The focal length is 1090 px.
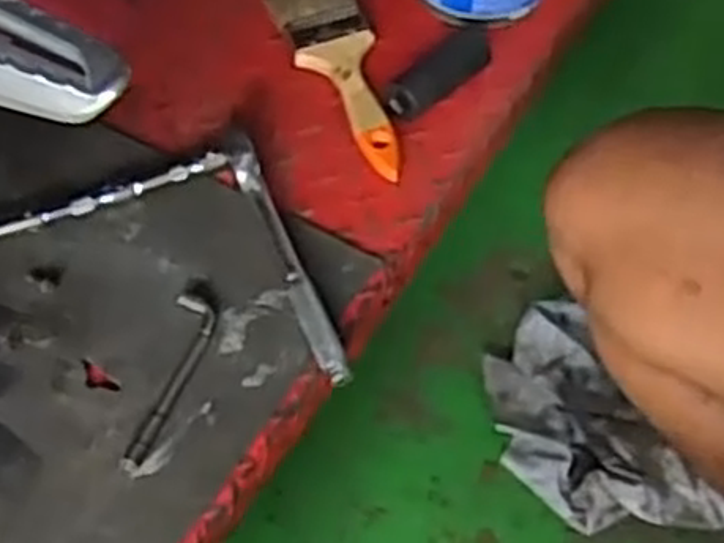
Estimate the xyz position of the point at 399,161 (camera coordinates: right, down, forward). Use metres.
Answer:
(0.024, -0.073, 0.741)

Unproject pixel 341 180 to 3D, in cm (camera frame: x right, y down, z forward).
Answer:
(-1.5, -6.1, 73.4)

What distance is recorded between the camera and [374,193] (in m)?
0.731

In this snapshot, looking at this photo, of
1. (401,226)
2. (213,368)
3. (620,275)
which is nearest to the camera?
(620,275)

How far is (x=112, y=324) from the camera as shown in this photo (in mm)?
665

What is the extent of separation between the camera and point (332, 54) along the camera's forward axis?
2.581 feet

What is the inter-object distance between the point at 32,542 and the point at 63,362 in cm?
11.3

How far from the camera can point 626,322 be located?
577 millimetres

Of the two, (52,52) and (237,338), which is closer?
(52,52)

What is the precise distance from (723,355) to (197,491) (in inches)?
10.93

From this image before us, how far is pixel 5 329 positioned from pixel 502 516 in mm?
357

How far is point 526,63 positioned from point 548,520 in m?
0.322

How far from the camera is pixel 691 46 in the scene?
1.004 metres

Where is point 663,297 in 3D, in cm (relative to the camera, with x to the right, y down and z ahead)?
(14.2, 1.2, 55.9)

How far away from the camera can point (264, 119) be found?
30.30 inches

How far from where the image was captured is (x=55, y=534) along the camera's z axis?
588mm

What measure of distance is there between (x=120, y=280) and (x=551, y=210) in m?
0.266

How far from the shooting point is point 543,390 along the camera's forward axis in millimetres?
808

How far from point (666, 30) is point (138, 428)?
620mm

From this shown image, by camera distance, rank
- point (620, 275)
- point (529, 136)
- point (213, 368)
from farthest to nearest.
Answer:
point (529, 136), point (213, 368), point (620, 275)

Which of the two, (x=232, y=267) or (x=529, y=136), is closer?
(x=232, y=267)

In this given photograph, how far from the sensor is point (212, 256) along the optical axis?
27.29 inches

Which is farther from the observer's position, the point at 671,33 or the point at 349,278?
the point at 671,33
